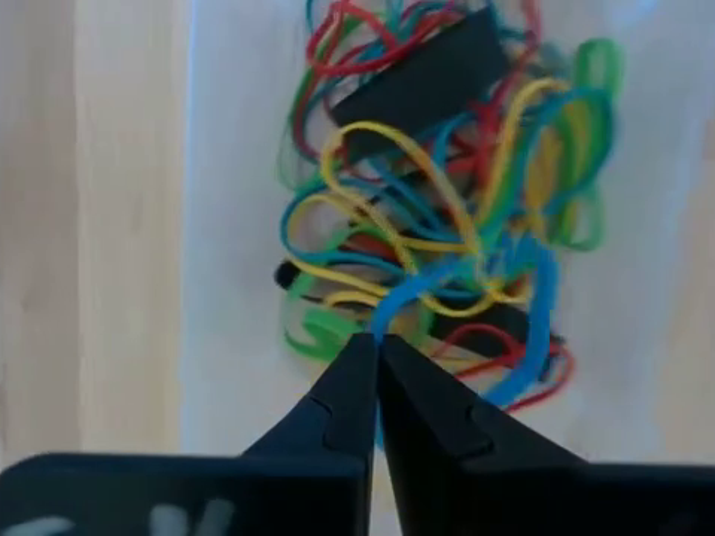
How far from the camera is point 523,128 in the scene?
0.166m

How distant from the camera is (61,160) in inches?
8.58

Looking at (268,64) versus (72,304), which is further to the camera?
(72,304)

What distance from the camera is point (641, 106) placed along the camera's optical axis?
19.1 centimetres

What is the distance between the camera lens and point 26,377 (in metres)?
0.237

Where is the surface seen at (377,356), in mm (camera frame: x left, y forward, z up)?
(-4, 95, -17)

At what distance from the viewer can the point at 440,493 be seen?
6.4 centimetres

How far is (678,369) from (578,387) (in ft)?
0.124

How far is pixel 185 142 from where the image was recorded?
0.210 meters

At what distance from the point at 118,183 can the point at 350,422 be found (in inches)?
7.73

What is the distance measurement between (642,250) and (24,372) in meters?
0.295

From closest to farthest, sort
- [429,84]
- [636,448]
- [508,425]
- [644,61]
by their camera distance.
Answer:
[508,425] → [429,84] → [644,61] → [636,448]

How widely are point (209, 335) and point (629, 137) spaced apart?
19.4 cm

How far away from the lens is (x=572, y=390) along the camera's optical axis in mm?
209

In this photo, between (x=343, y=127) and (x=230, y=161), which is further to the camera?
(x=230, y=161)

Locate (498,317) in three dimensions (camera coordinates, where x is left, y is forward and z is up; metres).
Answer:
(-0.049, 0.174, -0.018)

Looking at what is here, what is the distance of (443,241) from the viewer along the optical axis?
6.75 inches
